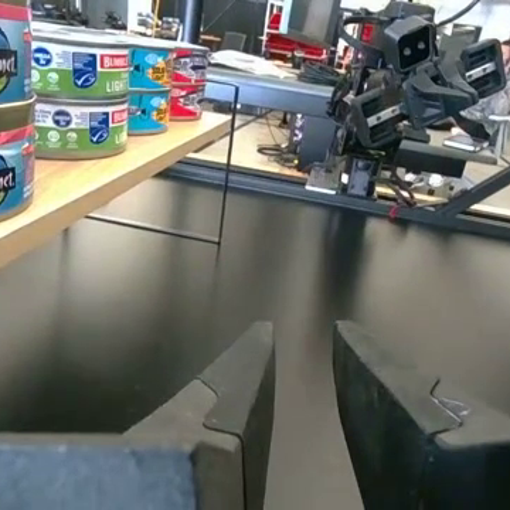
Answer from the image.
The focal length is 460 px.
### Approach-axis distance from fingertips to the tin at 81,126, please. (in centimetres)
17.4 cm

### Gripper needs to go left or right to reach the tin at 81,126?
left

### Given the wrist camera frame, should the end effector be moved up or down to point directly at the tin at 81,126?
up

